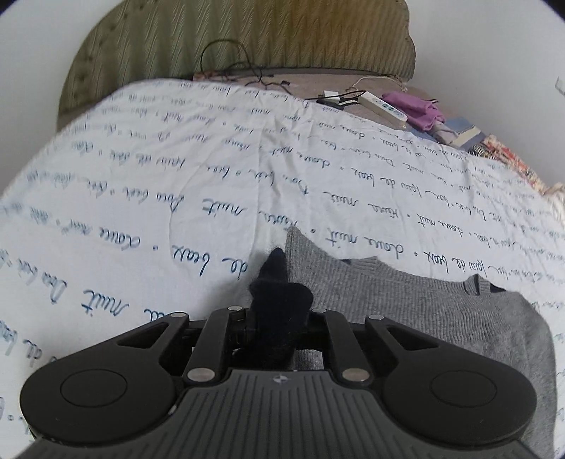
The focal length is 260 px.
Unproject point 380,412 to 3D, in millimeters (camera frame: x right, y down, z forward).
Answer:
(24, 40, 48)

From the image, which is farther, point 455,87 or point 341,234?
point 455,87

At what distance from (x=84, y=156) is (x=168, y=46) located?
0.485 metres

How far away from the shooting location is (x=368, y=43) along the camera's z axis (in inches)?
40.08

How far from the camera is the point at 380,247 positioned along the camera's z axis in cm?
27.4

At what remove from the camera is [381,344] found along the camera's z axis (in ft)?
0.237

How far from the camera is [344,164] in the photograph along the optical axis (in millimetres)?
368

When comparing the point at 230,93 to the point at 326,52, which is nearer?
the point at 230,93

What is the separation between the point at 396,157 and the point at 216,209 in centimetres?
33.4

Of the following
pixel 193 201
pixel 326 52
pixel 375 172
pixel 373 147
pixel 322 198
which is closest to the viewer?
pixel 193 201

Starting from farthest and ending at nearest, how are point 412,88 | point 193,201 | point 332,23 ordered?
1. point 412,88
2. point 332,23
3. point 193,201

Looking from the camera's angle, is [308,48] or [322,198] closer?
[322,198]

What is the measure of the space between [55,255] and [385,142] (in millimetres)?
530

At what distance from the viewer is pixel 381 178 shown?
14.43 inches

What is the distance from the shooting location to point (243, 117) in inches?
16.20

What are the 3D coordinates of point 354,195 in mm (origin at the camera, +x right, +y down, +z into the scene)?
(97, -54, 326)

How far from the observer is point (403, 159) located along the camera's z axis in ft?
1.393

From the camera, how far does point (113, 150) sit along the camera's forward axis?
299mm

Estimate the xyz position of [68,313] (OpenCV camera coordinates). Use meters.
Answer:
(-0.172, 0.062, 0.159)

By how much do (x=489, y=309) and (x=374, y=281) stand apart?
171 millimetres

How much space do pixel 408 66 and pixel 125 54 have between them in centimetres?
176.3

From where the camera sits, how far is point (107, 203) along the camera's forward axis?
9.48 inches

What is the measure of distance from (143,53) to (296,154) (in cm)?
54.9
